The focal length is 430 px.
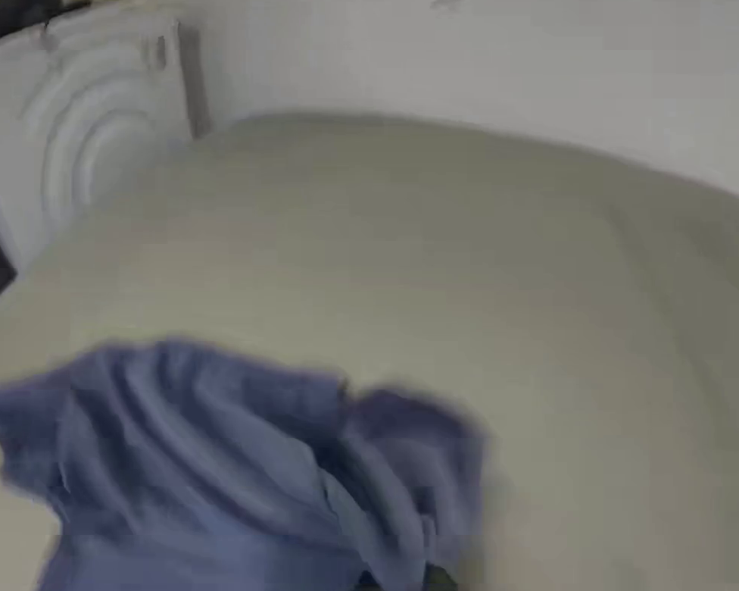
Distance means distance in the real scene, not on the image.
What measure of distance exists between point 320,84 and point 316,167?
478 mm

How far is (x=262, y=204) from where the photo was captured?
1.720 ft

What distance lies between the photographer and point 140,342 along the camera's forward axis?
0.341m

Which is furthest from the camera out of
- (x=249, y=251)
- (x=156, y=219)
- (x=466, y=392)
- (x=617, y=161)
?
(x=617, y=161)

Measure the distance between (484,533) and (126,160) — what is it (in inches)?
36.73

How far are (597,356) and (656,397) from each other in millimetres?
59

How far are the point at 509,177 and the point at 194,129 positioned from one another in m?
0.921

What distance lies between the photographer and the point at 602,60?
73.5cm

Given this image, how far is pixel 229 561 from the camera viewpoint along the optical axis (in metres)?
0.180

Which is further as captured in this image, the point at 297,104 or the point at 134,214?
the point at 297,104

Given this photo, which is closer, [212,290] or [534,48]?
[212,290]

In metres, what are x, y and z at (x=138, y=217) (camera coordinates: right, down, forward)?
(-0.311, -0.117, 0.534)

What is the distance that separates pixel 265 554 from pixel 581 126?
38.04 inches

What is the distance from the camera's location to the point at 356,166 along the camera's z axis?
0.612 m

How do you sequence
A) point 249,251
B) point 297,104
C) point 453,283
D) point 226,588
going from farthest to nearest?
point 297,104
point 249,251
point 453,283
point 226,588

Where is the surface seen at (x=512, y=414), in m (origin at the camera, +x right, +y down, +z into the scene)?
(0.096, 0.078, 0.267)

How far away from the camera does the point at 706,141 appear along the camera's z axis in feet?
2.391

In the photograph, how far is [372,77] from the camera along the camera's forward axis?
3.022ft

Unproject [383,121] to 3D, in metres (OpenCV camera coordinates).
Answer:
(0.022, -0.358, 0.848)

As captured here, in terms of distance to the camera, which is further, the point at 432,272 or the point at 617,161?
the point at 617,161

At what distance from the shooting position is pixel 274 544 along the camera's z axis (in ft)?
0.612

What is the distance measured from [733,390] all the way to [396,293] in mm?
312

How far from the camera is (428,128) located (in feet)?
2.599
